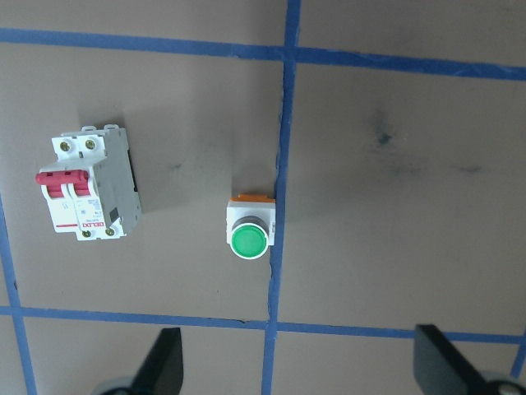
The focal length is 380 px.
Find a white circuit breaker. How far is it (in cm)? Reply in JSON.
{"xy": [87, 188], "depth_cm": 24.6}
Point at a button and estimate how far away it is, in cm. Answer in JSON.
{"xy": [248, 234], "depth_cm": 25.9}
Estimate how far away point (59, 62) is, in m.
0.283
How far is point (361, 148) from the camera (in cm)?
30.2
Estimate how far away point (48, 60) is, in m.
0.283
